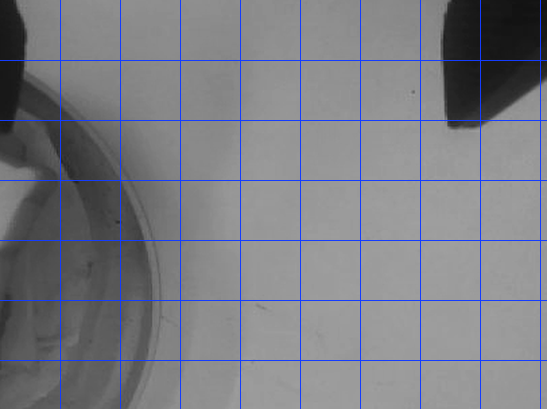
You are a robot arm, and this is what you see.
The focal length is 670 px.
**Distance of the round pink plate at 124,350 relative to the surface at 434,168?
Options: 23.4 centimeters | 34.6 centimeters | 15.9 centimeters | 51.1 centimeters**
15.9 centimeters

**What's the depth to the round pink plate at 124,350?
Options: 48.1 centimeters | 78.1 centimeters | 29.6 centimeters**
29.6 centimeters

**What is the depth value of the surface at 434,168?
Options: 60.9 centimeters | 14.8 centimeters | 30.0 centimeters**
30.0 centimeters

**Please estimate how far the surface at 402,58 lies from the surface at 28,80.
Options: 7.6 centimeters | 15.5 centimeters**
15.5 centimeters

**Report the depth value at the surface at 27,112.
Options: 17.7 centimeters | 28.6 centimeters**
28.6 centimeters

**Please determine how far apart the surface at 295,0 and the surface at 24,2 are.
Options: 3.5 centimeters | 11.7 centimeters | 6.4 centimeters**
11.7 centimeters

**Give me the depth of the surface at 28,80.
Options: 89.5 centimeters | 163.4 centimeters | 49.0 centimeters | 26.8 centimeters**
26.8 centimeters

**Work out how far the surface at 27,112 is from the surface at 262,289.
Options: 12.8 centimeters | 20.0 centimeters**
12.8 centimeters

